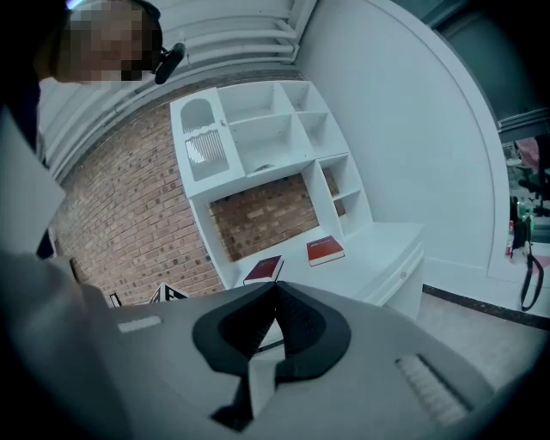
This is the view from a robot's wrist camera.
Pixel (331, 143) sits 0.82 m from the camera.
The distance between the lens and pixel (250, 172) is 0.84 m.
Of pixel (377, 284) and pixel (334, 163), the one in front from the camera's view is pixel (377, 284).
As far as I can tell, pixel (161, 236) is 0.77 m from the camera.
In camera coordinates, pixel (256, 198) has a depth of 0.92 m.
